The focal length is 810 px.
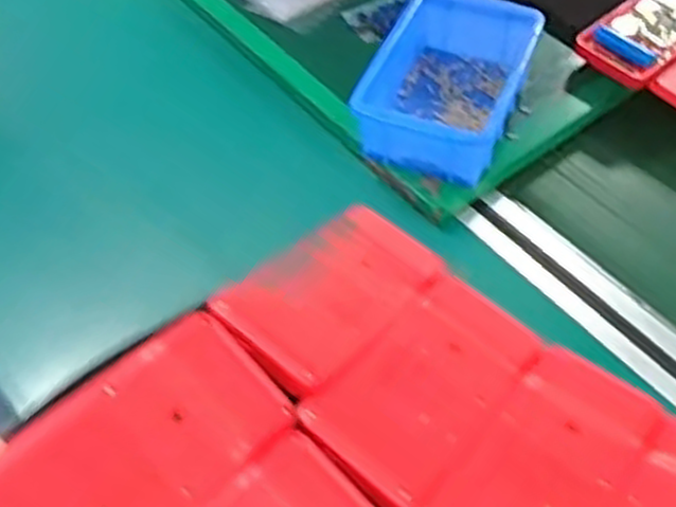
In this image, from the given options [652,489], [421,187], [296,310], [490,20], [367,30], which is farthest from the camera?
[367,30]

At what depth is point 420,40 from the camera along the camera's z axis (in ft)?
2.104

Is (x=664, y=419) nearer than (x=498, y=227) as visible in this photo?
Yes

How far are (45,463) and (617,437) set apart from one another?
23.0cm

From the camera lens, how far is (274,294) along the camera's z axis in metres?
0.371

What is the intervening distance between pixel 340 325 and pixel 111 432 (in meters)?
0.112

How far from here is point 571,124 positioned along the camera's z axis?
59.5 cm

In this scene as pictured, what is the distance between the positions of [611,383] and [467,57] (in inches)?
13.09

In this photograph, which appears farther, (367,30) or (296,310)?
(367,30)

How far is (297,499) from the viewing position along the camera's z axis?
0.316 meters

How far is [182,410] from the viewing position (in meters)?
0.320

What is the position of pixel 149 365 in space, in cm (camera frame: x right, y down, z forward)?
(-7.4, 4.4, 32.5)

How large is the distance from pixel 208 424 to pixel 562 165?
1.228 ft

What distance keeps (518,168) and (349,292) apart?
24.5cm

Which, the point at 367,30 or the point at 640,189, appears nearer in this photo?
the point at 640,189

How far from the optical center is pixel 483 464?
0.340 meters

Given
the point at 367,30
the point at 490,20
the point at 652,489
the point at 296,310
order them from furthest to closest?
the point at 367,30
the point at 490,20
the point at 296,310
the point at 652,489

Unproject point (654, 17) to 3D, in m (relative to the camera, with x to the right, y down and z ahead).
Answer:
(0.250, -0.187, 0.628)

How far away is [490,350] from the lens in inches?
15.03

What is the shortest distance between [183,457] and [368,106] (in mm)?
298

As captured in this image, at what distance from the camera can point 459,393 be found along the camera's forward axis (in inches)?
14.29

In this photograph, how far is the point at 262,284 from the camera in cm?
37.2

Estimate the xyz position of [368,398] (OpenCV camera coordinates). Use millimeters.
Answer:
(13, 62, 352)
